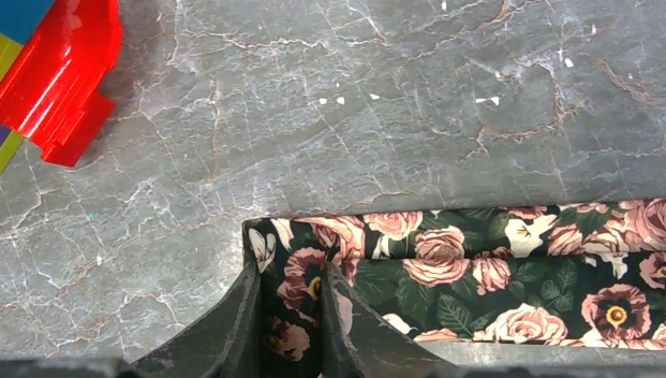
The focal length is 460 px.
**Estimate the camera's range to pixel (39, 128). [cm]**
17.1 cm.

**Compute the depth of pixel (610, 375) in camera coordinates. [cm]**
3.5 cm.

**Estimate the distance between the camera and pixel (275, 324). [cm]**
9.2 cm.

